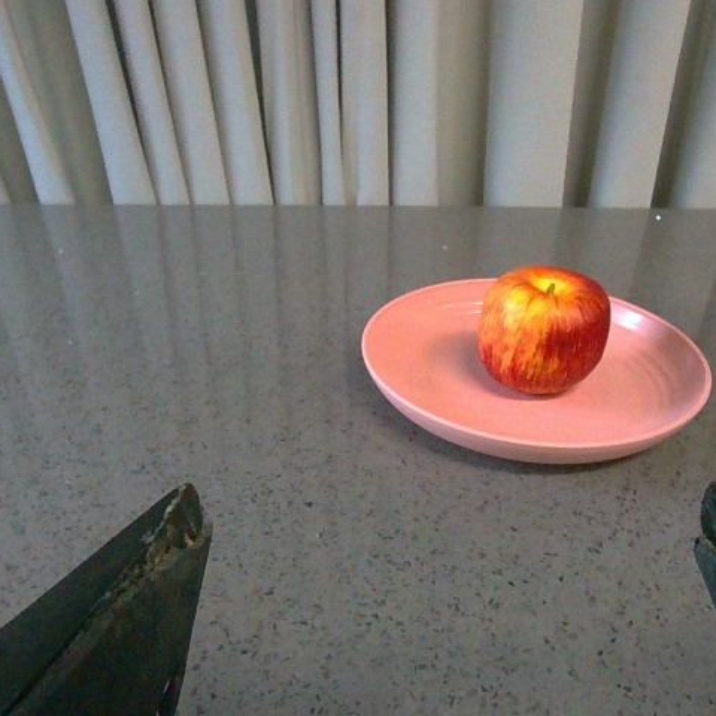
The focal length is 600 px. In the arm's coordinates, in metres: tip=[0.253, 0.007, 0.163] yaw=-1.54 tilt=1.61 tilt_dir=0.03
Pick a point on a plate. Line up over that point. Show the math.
Plate: at (431, 375)
Going straight down, the gripper lands: below the image
Error right in the image ≈ 0.021 m
Error up in the image ≈ 0.231 m
Image right, in the arm's axes = (cos(yaw), sin(yaw)) = (cos(-1.54), sin(-1.54)) = (0.031, -1.000)
Image up, in the arm's axes = (-sin(yaw), cos(yaw)) = (1.000, 0.031)
Move = error right * image right + error up * image up = 0.021 * (0.031, -1.000) + 0.231 * (1.000, 0.031) = (0.232, -0.014) m
Target = tip + move = (0.253, 0.007) + (0.232, -0.014) = (0.485, -0.007) m
Distance to move = sqrt(0.232^2 + (-0.014)^2) = 0.232 m
Already lined up (within 0.02 m)? 0.232 >= 0.02, so no
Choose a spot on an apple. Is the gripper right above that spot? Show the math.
Apple: at (542, 328)
Going straight down, the gripper lands: below the image
Error right in the image ≈ 0.072 m
Error up in the image ≈ 0.197 m
Image right, in the arm's axes = (cos(yaw), sin(yaw)) = (cos(-1.54), sin(-1.54)) = (0.031, -1.000)
Image up, in the arm's axes = (-sin(yaw), cos(yaw)) = (1.000, 0.031)
Move = error right * image right + error up * image up = 0.072 * (0.031, -1.000) + 0.197 * (1.000, 0.031) = (0.199, -0.066) m
Target = tip + move = (0.253, 0.007) + (0.199, -0.066) = (0.452, -0.059) m
Distance to move = sqrt(0.199^2 + (-0.066)^2) = 0.210 m
Lined up (within 0.02 m)? 0.210 >= 0.02, so no
